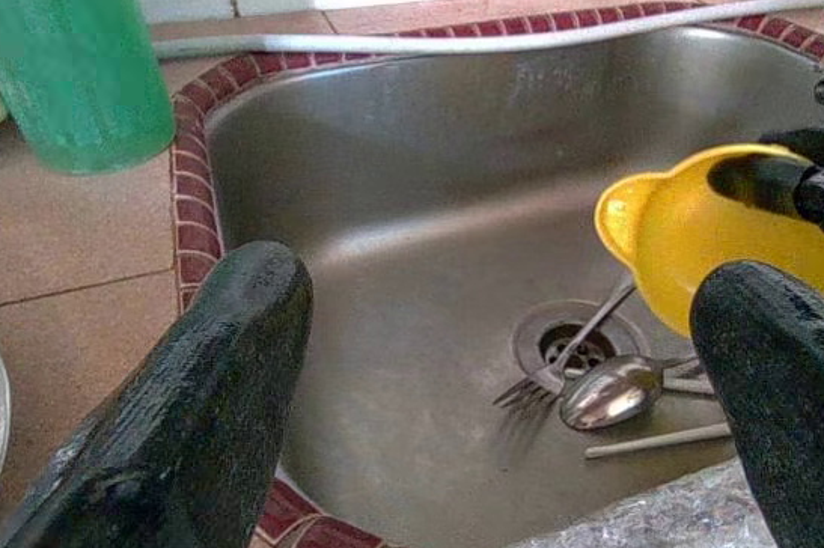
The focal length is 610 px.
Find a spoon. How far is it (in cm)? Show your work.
Pixel: (619, 389)
Endpoints: (617, 357), (639, 413)
Apparent span = √((639 − 617)² + (413 − 357)²) = 60 px
Physical span ≈ 3.6 cm
Distance from the camera = focal length × physical span ÷ apparent span = 610 × 3.6 ÷ 60 = 36.6 cm
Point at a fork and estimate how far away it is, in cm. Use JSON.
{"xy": [540, 384], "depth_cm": 37.0}
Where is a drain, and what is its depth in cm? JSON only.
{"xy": [540, 339], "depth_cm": 39.9}
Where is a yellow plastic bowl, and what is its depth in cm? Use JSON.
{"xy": [663, 223], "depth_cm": 31.9}
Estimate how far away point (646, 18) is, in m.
0.431
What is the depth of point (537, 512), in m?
0.311
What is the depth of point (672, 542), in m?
0.122
